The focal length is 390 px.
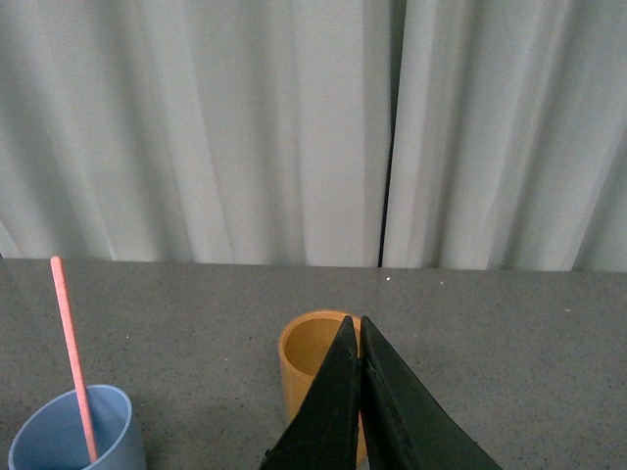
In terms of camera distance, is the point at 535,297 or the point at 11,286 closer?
the point at 535,297

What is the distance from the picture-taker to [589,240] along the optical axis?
627 millimetres

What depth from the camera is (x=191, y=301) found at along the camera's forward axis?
0.570m

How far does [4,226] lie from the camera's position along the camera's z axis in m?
0.664

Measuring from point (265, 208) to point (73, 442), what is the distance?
1.278 ft

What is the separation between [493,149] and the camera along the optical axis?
1.748ft

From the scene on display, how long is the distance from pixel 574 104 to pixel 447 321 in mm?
337

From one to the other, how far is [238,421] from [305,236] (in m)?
0.305

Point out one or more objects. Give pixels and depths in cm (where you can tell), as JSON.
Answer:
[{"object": "curtain", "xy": [391, 137], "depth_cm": 55.6}, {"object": "chopstick", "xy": [73, 353], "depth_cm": 29.6}, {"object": "blue cup", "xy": [73, 435], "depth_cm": 31.2}, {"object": "holder", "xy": [309, 376]}]

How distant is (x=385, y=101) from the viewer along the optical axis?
0.519m

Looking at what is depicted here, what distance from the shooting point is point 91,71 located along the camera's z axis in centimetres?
51.8

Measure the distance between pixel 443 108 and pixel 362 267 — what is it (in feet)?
0.875

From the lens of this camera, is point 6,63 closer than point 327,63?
No

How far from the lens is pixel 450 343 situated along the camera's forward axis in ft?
1.614

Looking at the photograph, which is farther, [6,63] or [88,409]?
[6,63]

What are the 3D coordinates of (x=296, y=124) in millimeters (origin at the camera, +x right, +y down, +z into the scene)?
(-26, -163, 551)

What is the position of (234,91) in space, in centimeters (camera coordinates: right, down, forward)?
(-10.6, -19.7, 51.5)

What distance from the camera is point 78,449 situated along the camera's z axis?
31.6 centimetres
